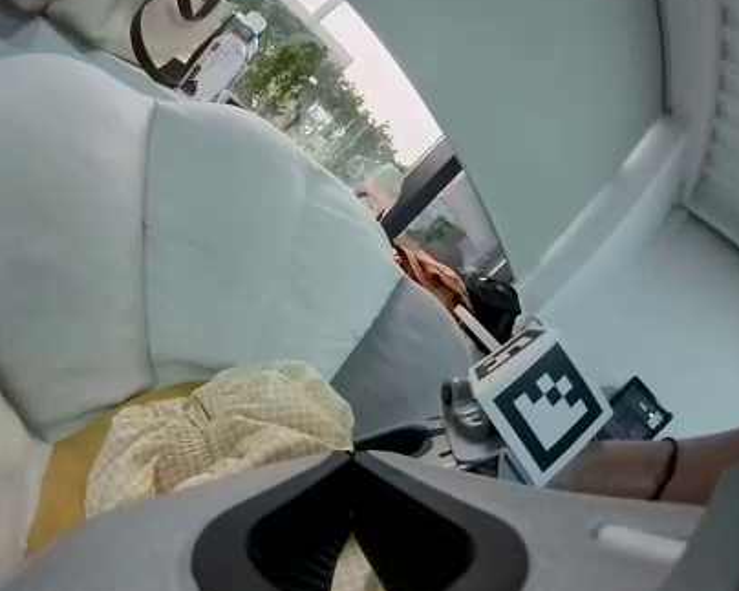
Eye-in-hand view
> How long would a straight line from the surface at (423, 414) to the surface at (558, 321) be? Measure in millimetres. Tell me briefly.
The Euclidean distance from the surface at (423, 414) to the surface at (558, 321) measures 1626 mm.
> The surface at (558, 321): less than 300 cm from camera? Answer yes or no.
yes
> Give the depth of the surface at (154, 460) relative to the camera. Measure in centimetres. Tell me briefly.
From the viewpoint of this photo, the surface at (154, 460) is 11.8 cm away.
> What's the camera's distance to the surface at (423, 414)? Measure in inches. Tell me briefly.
The surface at (423, 414) appears at a camera distance of 16.0 in.
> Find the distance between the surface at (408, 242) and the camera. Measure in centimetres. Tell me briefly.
The estimated depth of the surface at (408, 242) from the camera is 135.1 cm.
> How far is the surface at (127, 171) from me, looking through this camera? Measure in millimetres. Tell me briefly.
In camera coordinates, the surface at (127, 171) has a depth of 193 mm.
